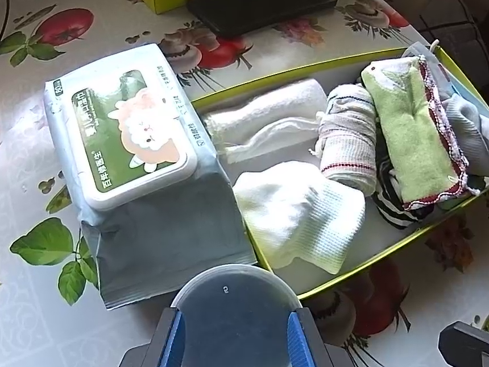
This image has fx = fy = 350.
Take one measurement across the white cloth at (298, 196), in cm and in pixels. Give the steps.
True size ≈ 6.4 cm
Endpoints: (293, 259), (302, 162)
Size in the image = √((302 − 293)² + (259 − 162)²) = 97 px
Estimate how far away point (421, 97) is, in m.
0.214
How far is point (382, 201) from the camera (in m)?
0.238
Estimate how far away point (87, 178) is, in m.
0.177
